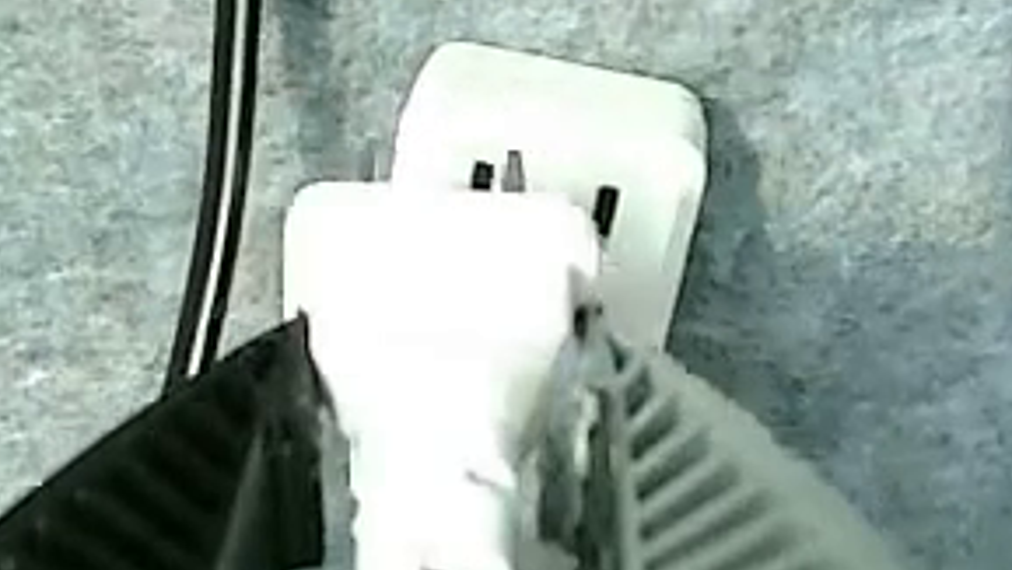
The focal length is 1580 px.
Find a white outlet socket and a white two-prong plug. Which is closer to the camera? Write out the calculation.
White outlet socket: pixel (562, 138), depth: about 15.7 cm
White two-prong plug: pixel (421, 396), depth: about 12.5 cm
Compare the depths: 12.5 < 15.7
Closer: white two-prong plug
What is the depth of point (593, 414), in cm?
12.0
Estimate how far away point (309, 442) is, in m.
0.13
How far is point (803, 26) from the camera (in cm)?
16.5
